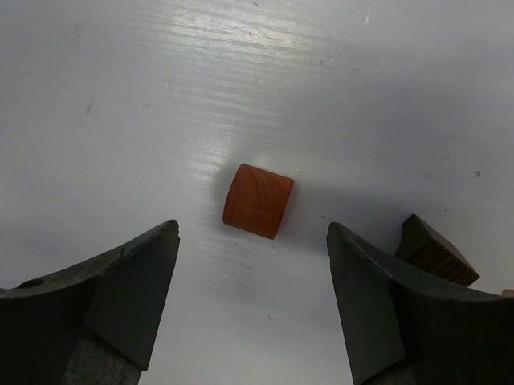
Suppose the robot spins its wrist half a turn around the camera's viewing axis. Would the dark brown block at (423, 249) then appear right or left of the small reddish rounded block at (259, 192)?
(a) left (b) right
a
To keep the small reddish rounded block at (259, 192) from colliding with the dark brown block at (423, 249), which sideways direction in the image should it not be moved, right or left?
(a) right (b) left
a
